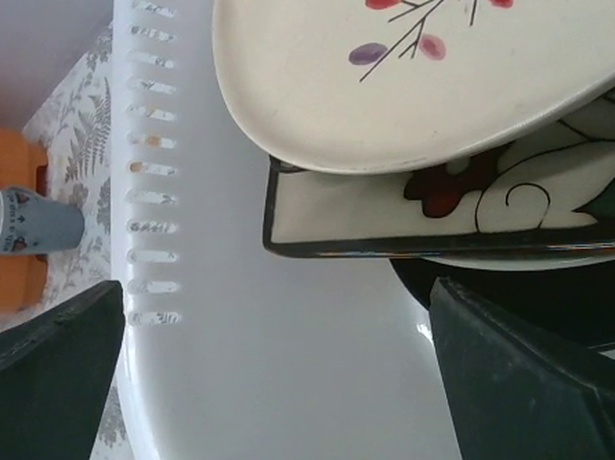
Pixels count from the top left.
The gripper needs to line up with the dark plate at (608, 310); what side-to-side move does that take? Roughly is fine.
Right by 11 cm

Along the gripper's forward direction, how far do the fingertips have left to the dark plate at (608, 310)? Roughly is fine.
Approximately 1 cm

